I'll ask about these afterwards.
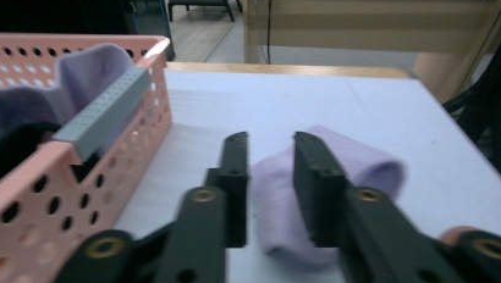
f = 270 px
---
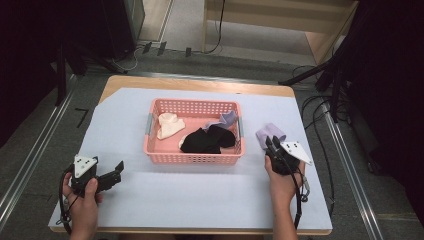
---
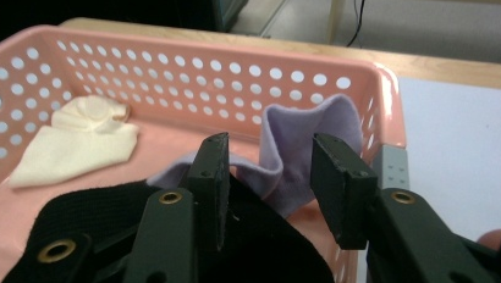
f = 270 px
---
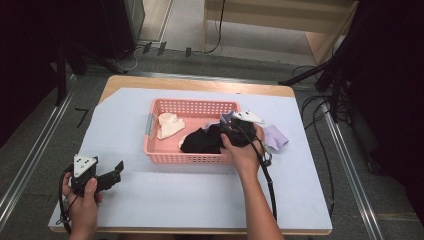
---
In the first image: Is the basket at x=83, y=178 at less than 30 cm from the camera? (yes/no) Yes.
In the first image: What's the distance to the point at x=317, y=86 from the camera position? ~32.5 cm.
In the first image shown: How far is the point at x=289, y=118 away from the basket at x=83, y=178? ~18.7 cm.
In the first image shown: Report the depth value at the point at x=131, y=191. ~19.6 cm.
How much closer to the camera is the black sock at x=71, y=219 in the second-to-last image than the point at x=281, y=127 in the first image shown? 12.3 cm.
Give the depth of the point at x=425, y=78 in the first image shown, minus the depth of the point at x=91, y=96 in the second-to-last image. 148.8 cm.
